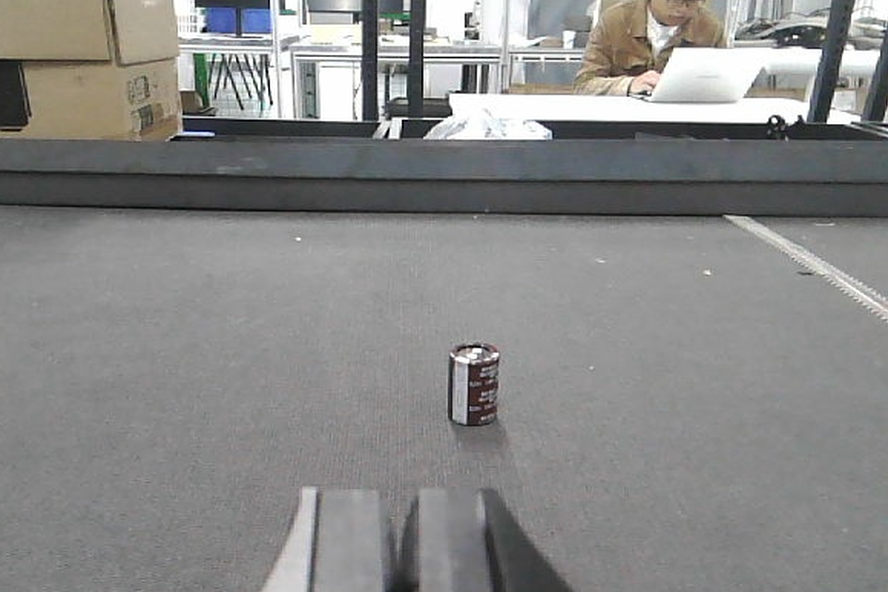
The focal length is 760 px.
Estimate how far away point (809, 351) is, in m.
0.543
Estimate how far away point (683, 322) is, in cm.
59.0
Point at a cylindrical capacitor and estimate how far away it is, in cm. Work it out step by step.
Pixel: (471, 401)
Endpoints: (470, 425), (474, 344)
Apparent span = sqrt((474 - 470)^2 + (425 - 344)^2) = 81 px
Real span: about 4.7 cm
Depth = focal length * real span / apparent span = 760 * 4.7 / 81 = 44.1 cm
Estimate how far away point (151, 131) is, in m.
1.013
